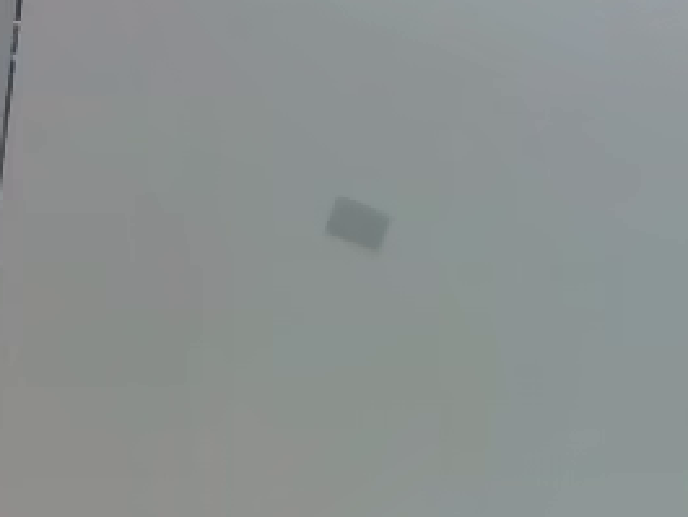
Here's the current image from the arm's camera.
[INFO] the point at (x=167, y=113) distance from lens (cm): 82.5
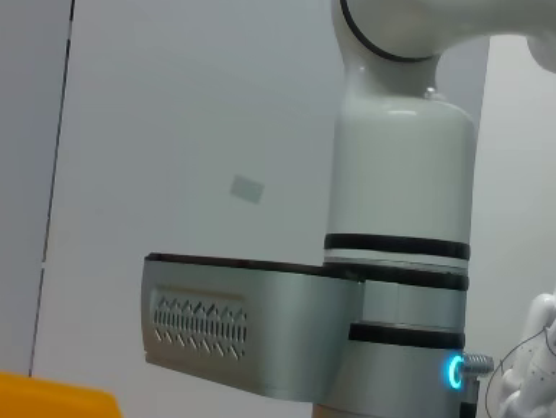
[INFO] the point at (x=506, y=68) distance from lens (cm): 247.5
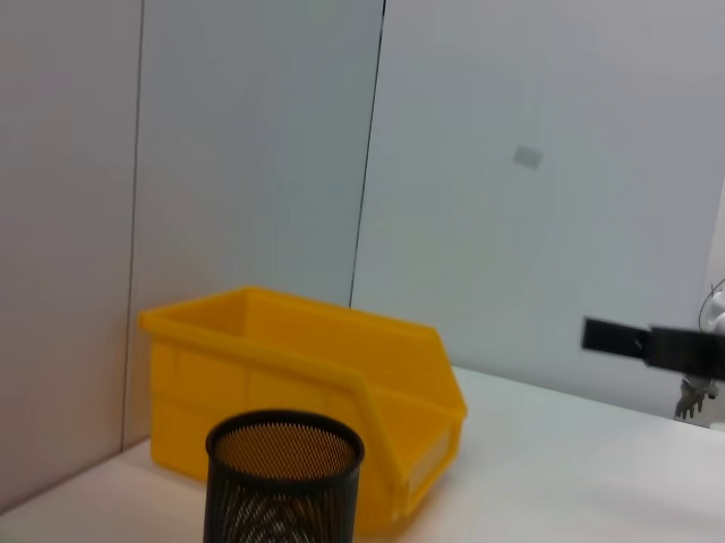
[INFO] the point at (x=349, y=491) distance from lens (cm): 34.6
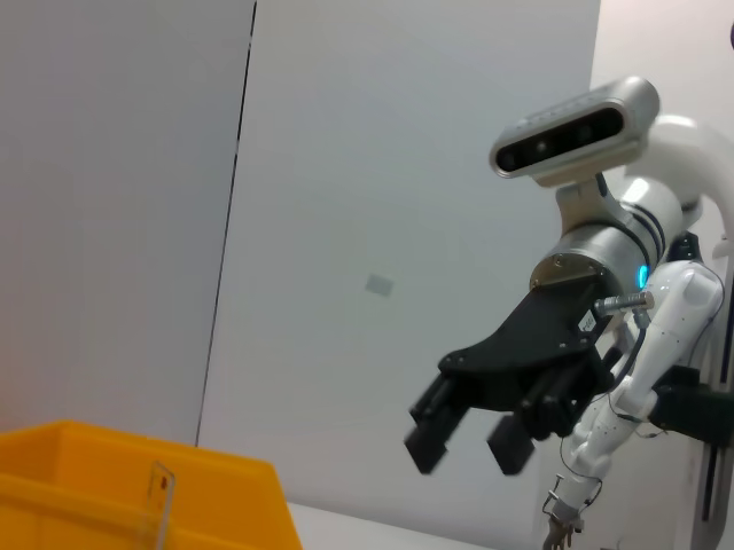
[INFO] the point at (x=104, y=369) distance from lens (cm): 65.0
